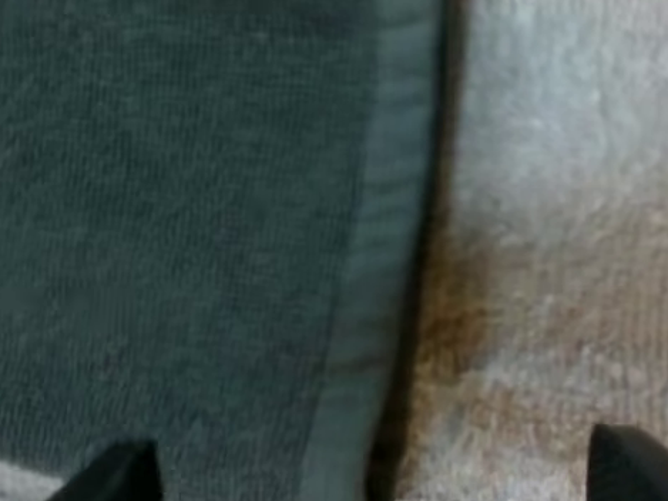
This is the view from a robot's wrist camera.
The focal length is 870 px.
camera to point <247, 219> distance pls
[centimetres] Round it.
20 cm.
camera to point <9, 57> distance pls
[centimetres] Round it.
22 cm.
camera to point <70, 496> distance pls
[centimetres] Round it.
9 cm.
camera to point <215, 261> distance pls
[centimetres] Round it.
20 cm.
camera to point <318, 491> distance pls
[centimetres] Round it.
19 cm.
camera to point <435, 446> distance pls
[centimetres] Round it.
19 cm.
